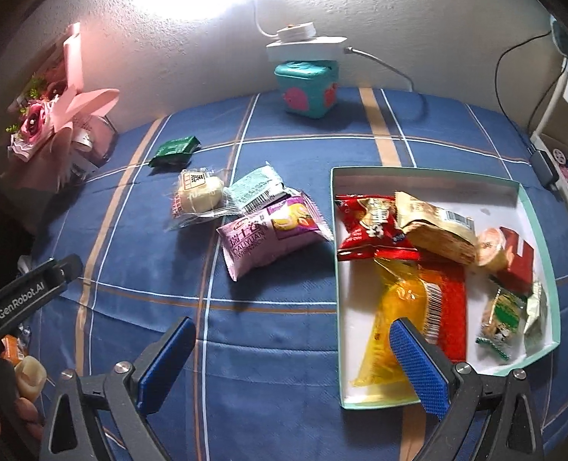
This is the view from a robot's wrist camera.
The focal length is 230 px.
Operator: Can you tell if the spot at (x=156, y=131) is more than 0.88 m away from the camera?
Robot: Nope.
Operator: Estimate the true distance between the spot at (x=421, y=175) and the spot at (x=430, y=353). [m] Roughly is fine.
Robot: 0.22
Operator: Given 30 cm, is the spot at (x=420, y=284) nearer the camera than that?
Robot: Yep.
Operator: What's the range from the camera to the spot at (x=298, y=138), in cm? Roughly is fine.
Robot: 32
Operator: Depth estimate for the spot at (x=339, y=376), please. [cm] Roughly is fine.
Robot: 17
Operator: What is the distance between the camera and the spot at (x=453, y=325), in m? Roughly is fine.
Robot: 0.16
